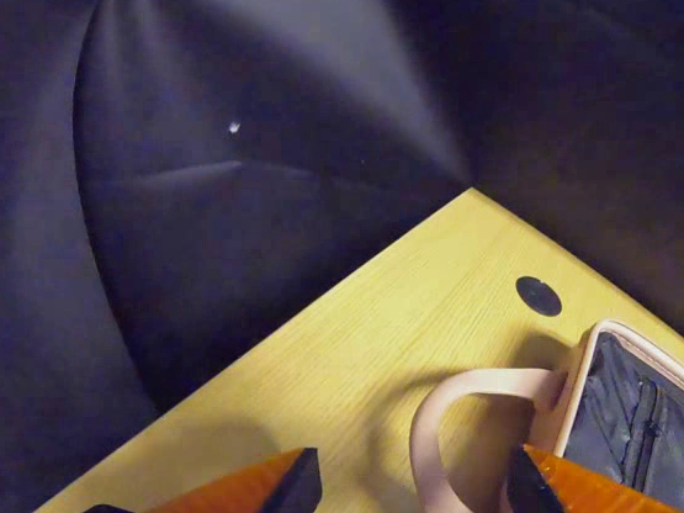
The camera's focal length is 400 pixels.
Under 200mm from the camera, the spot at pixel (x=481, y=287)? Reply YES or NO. NO
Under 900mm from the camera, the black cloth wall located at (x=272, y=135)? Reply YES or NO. YES
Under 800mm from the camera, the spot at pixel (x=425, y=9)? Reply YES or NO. YES
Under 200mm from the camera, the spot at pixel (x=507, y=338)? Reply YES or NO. NO
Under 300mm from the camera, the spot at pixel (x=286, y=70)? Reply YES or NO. NO
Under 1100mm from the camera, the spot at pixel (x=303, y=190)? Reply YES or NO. YES
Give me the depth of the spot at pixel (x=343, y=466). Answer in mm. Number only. 187
